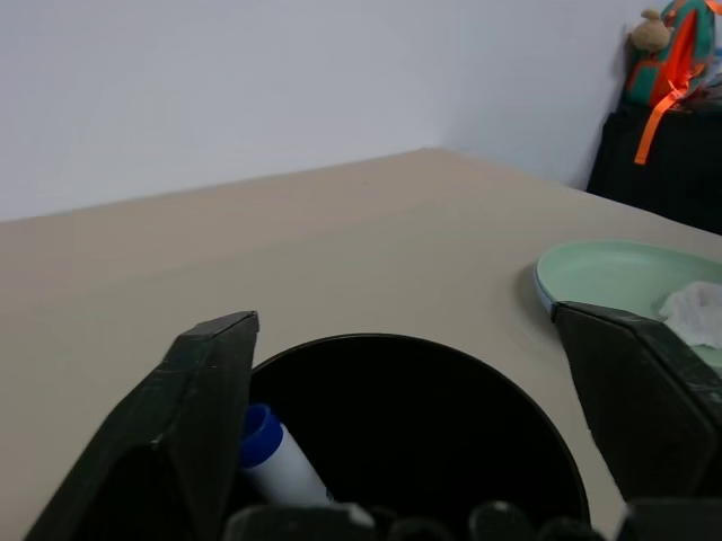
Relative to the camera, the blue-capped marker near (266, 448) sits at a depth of 129 millimetres.
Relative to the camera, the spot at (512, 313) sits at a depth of 365 millimetres.
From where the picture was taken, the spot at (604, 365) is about 81 millimetres away.
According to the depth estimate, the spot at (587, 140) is 1071 millimetres from the camera.
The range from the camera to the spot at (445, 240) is 487 millimetres.
